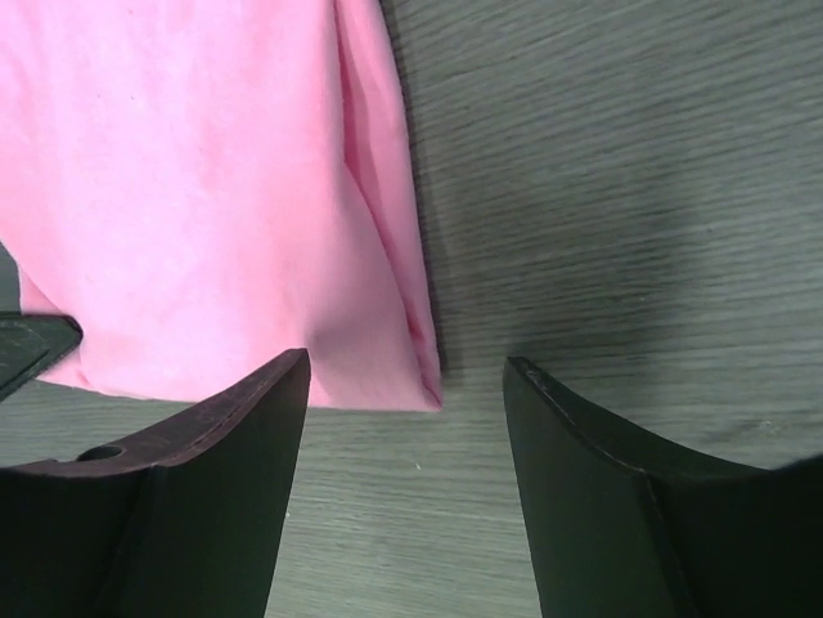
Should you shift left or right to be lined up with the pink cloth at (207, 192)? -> Left.
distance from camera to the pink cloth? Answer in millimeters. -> 167 millimeters.
